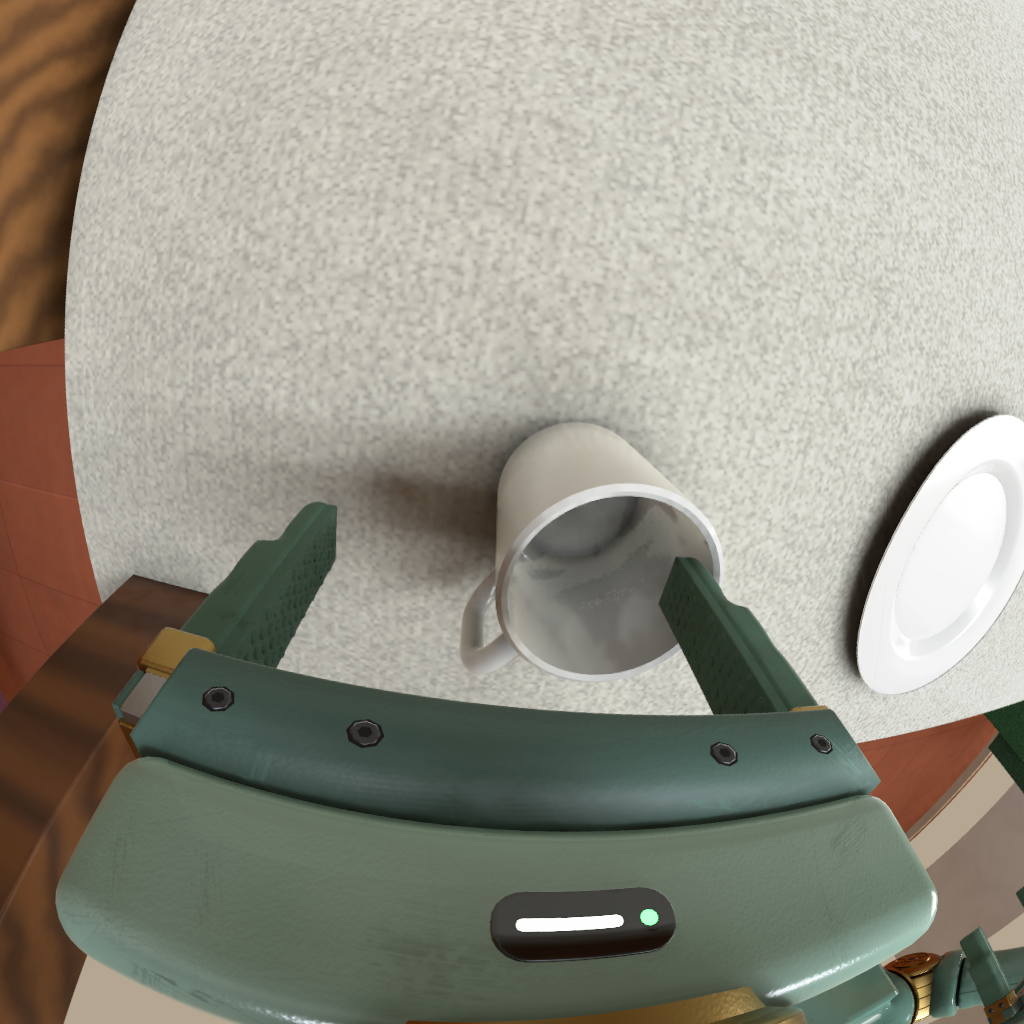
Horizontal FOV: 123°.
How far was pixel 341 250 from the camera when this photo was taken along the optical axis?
0.190 meters

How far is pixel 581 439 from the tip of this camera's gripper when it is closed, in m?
0.067

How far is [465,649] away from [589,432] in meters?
0.107

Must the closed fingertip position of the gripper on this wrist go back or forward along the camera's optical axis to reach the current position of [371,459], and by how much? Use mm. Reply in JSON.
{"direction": "forward", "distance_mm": 79}

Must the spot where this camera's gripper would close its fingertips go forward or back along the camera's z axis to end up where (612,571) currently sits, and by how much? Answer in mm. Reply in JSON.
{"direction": "forward", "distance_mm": 77}

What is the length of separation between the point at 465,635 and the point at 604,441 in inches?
4.03

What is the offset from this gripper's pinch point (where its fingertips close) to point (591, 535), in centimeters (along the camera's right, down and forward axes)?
(4.3, -0.3, 9.4)

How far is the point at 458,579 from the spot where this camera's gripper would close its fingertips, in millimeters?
115

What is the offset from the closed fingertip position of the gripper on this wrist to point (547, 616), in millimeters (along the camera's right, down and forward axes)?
(16, 28, 44)

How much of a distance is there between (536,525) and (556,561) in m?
0.105

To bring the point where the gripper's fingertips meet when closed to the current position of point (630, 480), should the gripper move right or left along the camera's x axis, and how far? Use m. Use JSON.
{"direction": "right", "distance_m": 0.038}

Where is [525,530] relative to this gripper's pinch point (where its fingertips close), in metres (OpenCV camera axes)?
(0.005, -0.010, -0.008)

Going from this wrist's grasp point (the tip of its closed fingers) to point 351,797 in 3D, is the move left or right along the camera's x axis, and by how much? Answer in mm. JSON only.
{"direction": "left", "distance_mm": 16}

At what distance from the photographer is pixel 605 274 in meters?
0.200

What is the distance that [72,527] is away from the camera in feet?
3.629

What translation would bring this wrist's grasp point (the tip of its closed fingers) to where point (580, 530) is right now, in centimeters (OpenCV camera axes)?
(3.7, -0.6, 9.3)

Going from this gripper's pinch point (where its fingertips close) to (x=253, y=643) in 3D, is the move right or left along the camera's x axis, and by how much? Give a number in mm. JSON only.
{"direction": "left", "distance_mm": 51}

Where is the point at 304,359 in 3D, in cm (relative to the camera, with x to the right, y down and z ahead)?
(-10.1, -7.4, 20.9)

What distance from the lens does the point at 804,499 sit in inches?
9.84

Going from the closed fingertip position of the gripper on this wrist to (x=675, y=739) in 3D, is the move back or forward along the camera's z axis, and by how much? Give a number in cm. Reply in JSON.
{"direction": "back", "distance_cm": 9.1}
